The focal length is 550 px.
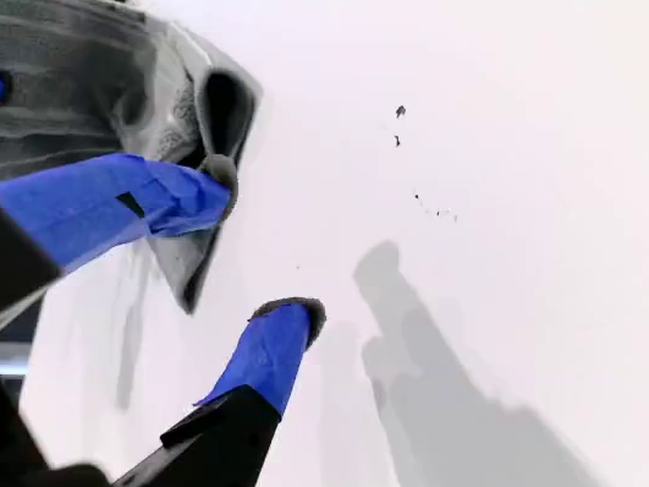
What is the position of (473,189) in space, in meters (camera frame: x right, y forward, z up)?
(0.038, 0.139, 0.014)

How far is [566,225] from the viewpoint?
4.60 inches

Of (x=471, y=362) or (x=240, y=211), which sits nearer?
(x=471, y=362)

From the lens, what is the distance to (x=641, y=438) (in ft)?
0.326

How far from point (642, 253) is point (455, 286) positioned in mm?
47

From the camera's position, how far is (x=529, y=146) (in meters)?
0.127

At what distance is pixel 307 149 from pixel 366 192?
0.044 meters

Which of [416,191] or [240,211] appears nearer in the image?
[416,191]

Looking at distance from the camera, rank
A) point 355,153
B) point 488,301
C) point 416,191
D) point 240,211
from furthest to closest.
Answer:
point 240,211 > point 355,153 > point 416,191 > point 488,301

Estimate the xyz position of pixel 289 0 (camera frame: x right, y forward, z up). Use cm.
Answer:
(-1.5, 24.1, 10.5)

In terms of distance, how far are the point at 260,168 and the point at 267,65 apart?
0.158 feet

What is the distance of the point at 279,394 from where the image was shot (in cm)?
10.9

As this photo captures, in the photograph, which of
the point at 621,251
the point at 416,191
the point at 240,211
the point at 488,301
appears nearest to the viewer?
the point at 621,251

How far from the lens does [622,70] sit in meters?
0.111

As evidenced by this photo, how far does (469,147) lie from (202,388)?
178mm

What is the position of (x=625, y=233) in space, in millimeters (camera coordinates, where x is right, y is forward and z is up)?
(59, 106, 2)

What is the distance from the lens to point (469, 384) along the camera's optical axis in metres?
0.133

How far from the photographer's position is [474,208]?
0.139 m

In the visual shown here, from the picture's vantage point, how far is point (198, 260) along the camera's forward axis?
0.284 metres

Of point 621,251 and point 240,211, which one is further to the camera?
point 240,211

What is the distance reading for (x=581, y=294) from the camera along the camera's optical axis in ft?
0.368

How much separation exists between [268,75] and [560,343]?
0.181 m
